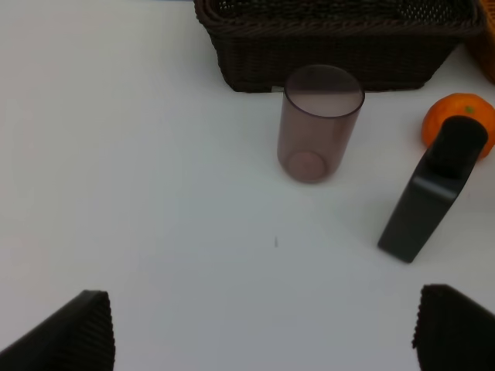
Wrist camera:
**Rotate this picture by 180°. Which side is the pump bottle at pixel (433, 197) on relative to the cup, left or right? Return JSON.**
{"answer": "left"}

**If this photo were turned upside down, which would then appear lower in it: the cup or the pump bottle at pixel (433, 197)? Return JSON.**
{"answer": "the cup"}

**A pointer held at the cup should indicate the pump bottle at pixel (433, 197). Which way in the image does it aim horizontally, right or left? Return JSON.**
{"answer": "right"}

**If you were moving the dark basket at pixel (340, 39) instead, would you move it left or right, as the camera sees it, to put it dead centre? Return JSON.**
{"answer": "left"}

